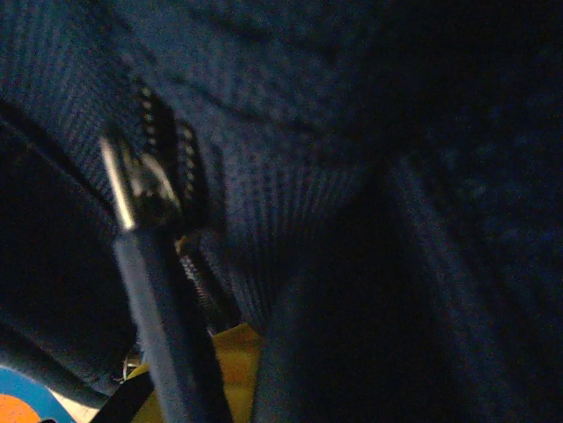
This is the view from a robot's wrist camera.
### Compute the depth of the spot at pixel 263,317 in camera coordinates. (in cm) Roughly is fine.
Depth: 9 cm.

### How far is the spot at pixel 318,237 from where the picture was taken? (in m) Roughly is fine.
The depth is 0.07 m.

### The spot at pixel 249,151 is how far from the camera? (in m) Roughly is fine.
0.06 m or so.

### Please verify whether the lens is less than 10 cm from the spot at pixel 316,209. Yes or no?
yes

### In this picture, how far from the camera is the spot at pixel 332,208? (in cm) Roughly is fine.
Its depth is about 7 cm.

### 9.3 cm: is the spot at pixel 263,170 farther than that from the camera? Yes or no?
no

